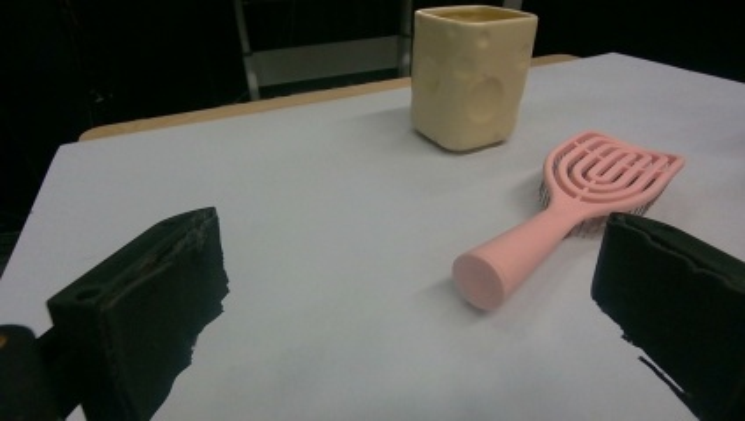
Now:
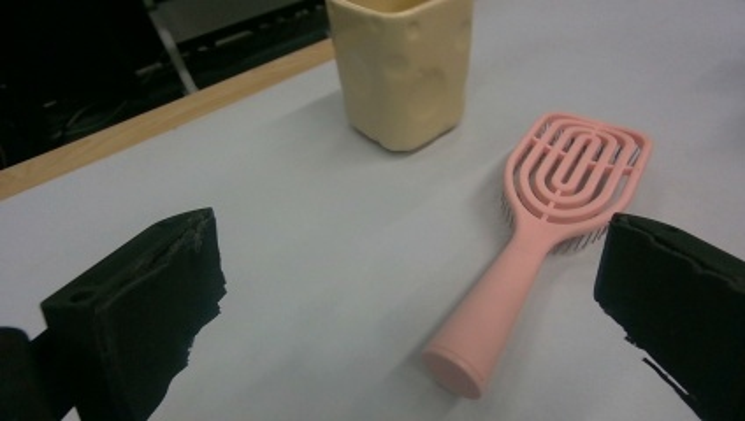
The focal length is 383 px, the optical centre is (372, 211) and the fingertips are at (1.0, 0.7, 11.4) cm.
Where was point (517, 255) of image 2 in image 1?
[550, 217]
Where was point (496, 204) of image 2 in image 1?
[534, 196]
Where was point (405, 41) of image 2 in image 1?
[475, 47]
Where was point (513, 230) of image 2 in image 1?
[548, 204]
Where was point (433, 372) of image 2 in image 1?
[460, 286]
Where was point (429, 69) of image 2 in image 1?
[491, 77]
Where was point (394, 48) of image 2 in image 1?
[465, 52]
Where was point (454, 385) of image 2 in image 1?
[479, 291]
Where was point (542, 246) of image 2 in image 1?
[573, 216]
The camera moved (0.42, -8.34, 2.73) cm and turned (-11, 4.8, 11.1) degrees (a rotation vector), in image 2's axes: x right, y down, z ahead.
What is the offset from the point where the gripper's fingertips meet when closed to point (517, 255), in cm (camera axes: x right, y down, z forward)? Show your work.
Match in image 1: (550, 217)
Lens distortion: small
With the camera's turn undone = (550, 217) rotated by (11, -4.8, -11.1) degrees = (507, 113)
Parallax in y = 113 − 255 = -142 px
Pixels from centre = 113 − 211 = -98 px
Depth = (focal length × move down − pixels from centre × move ahead) ÷ parallax = (383 × (-8.34) − (-98) × 2.73) ÷ (-142) = (-3194.22 − (-267.54)) ÷ (-142) = -2926.68 ÷ (-142) = 20.6 cm
Right of the camera = (x − centre x) × depth ÷ focal length = (517 − 372) × 20.6 ÷ 383 = 7.8 cm
Down from the camera = (y − centre y) × depth ÷ focal length = (255 − 211) × 20.6 ÷ 383 = 2.4 cm
Offset = (right, down, depth) − fingertips = (7.8, 2.4, 20.6) − (1.0, 0.7, 11.4) = (6.8, 1.7, 9.2) cm
Is that point where the fingertips would close? no
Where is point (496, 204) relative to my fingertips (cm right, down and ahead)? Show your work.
Match in image 1: (534, 196)
Lens distortion: small
With the camera's turn undone = (534, 196) rotated by (11, -4.8, -11.1) degrees = (489, 95)
Parallax in y = 95 − 204 = -109 px
Pixels from centre = 95 − 211 = -116 px
Depth = (focal length × move down − pixels from centre × move ahead) ÷ parallax = (383 × (-8.34) − (-116) × 2.73) ÷ (-109) = (-3194.22 − (-316.68)) ÷ (-109) = -2877.54 ÷ (-109) = 26.4 cm
Right of the camera = (x − centre x) × depth ÷ focal length = (496 − 372) × 26.4 ÷ 383 = 8.5 cm
Down from the camera = (y − centre y) × depth ÷ focal length = (204 − 211) × 26.4 ÷ 383 = -0.5 cm
Offset = (right, down, depth) − fingertips = (8.5, -0.5, 26.4) − (1.0, 0.7, 11.4) = (7.5, -1.2, 15.0) cm
Is that point where the fingertips would close? no
